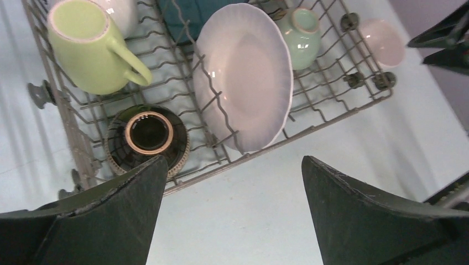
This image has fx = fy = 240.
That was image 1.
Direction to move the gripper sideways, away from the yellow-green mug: right.
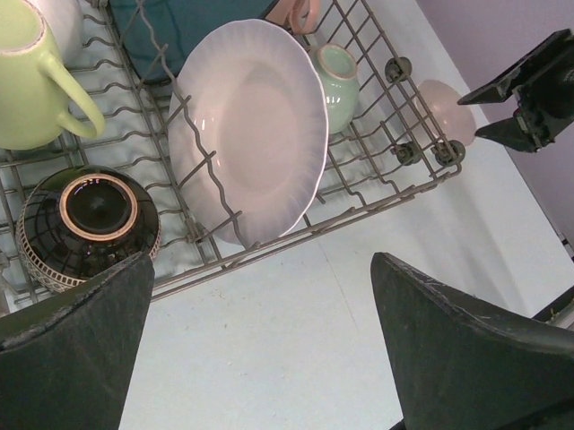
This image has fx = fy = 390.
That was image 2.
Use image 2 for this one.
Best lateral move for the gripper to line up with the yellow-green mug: left.
